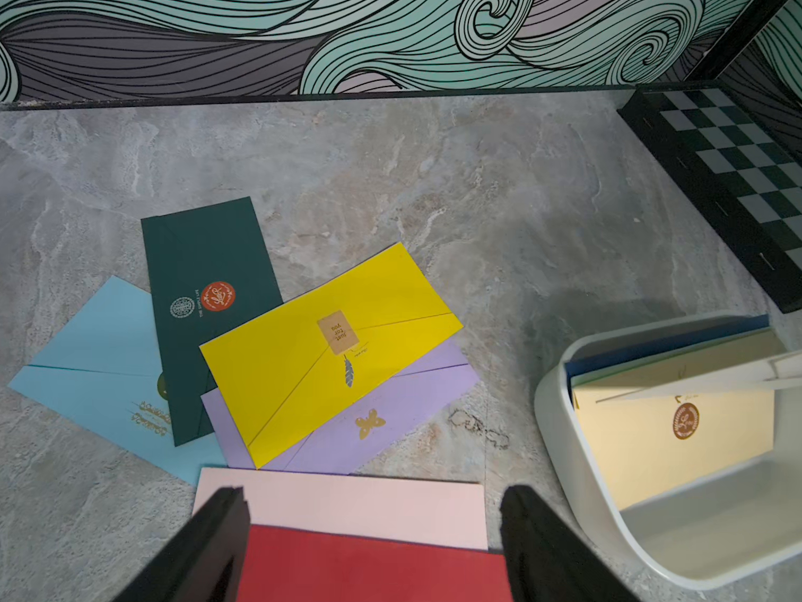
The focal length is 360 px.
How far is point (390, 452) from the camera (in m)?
0.296
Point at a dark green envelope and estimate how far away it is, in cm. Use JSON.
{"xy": [205, 247], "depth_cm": 36.0}
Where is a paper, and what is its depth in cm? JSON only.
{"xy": [435, 513], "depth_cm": 27.7}
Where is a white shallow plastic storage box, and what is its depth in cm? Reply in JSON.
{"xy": [714, 531], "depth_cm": 29.4}
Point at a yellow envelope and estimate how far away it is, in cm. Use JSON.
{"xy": [304, 360], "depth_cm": 32.0}
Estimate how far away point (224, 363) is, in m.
0.309
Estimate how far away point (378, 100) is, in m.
0.505
